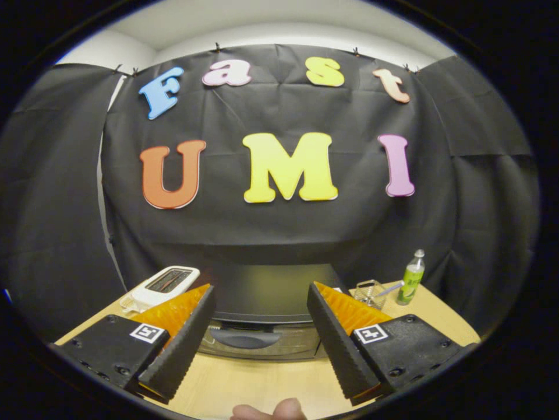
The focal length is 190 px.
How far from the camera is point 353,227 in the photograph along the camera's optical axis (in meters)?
0.654

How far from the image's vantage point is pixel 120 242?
25.15 inches

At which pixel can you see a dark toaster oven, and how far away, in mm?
(265, 297), 304 mm

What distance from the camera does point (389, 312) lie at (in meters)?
0.403

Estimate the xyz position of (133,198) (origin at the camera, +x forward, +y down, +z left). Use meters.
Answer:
(0.624, -0.063, 0.624)

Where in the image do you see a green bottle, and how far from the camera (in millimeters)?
(411, 279), 401 millimeters

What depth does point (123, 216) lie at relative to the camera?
0.619m

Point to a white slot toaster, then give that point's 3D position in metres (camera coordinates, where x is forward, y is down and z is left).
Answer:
(161, 286), at (0.347, 0.213, 0.281)

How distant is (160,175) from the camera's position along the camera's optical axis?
0.638 meters

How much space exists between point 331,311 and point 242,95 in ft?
2.835

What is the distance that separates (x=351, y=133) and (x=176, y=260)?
927mm

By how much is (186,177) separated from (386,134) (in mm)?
864

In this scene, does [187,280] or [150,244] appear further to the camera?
[150,244]

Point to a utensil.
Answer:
[373,291]

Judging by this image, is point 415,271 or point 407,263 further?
point 407,263

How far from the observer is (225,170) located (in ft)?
2.162

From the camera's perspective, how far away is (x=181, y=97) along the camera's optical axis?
2.063 feet

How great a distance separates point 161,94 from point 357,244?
120.3 cm

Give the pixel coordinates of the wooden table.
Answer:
(248, 379)

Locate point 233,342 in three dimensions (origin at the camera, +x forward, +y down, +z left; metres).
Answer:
(0.203, 0.225, 0.063)

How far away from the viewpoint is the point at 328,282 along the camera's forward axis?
0.352m

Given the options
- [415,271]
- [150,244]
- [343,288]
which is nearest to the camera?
[343,288]
